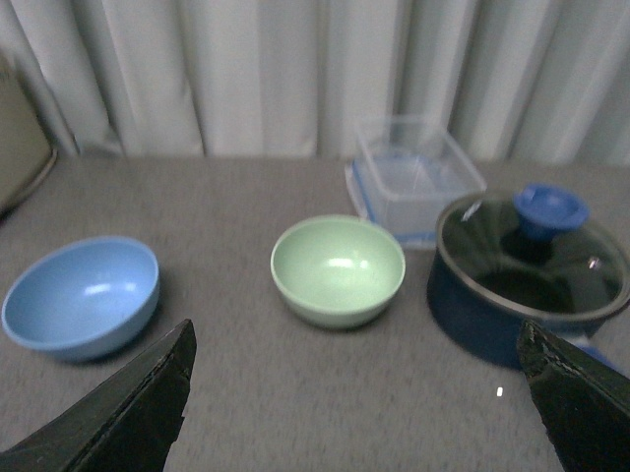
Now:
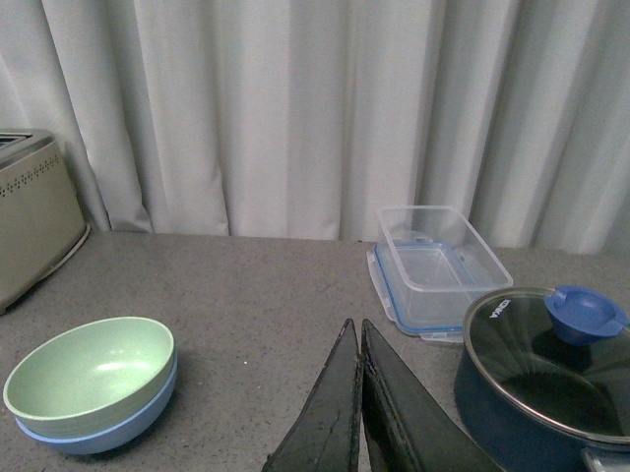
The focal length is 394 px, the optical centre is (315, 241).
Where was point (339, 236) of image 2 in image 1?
[316, 152]
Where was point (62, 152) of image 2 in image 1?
[12, 67]
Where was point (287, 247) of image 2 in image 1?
[265, 164]
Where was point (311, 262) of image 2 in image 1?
[289, 178]
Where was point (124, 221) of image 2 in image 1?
[92, 143]
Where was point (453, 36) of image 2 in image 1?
out of view
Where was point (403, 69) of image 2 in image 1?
out of view
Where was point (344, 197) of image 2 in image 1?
[320, 110]
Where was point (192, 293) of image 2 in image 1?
[170, 212]
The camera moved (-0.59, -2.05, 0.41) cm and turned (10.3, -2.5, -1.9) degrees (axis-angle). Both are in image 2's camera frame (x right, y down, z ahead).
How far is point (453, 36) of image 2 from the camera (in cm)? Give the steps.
Match in image 1: out of view, so can't triangulate
Estimated depth: about 53.2 cm
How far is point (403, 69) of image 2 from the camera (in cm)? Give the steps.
Match in image 1: out of view, so can't triangulate
Estimated depth: about 52.9 cm
